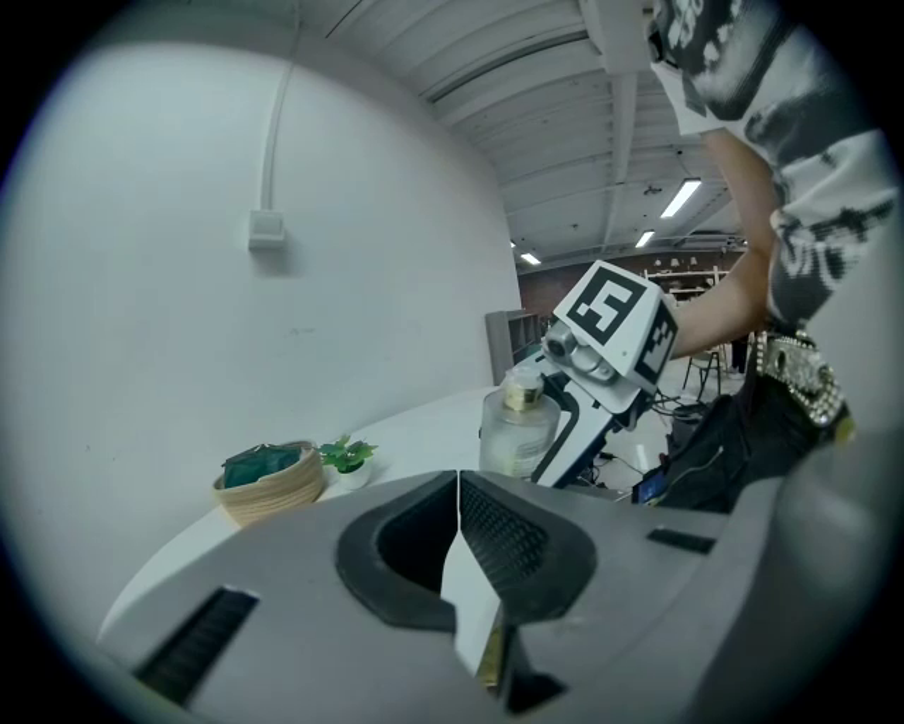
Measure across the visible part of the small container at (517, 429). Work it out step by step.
True size ≈ 6.2 cm
Edges: (481, 417), (557, 426)
Size in the image = √((557 − 481)² + (426 − 417)²) = 77 px
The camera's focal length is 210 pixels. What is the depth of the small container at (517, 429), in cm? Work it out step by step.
Distance = focal length × true size ÷ size in the image = 210 × 6.2 ÷ 77 = 16.9 cm
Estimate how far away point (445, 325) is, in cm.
101.4
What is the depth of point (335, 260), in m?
0.57
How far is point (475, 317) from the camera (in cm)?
127.0
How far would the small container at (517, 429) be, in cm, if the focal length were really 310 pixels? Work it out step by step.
Distance = focal length × true size ÷ size in the image = 310 × 6.2 ÷ 77 = 25.0 cm
